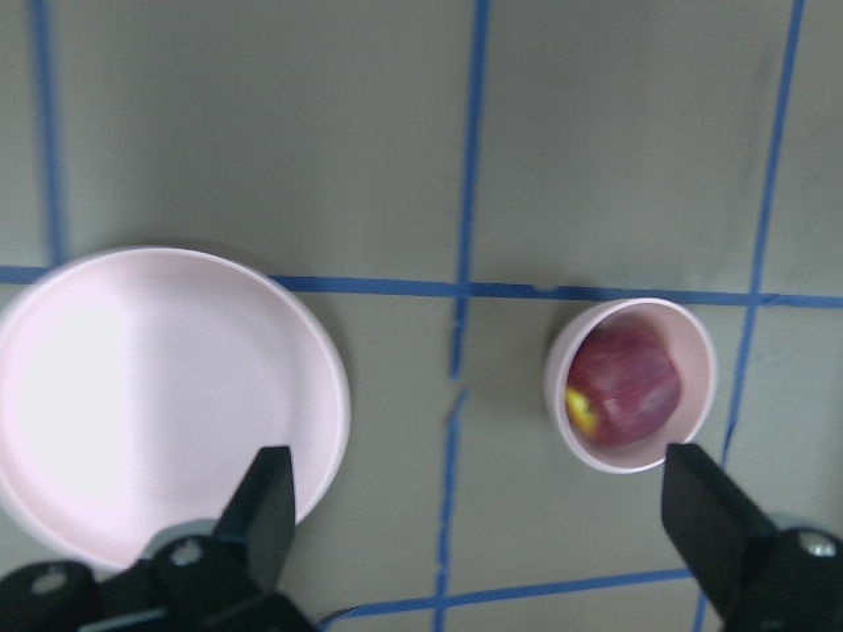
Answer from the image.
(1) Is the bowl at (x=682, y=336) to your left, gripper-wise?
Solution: No
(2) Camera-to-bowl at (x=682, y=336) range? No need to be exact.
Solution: Looks like 424 mm.
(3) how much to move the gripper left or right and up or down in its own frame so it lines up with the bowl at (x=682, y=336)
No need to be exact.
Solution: Move 155 mm right and 32 mm down.
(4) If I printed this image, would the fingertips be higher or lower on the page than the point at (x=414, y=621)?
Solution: In the image, the fingertips appear higher than the point at (x=414, y=621).
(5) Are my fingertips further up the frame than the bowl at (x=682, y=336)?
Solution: No.
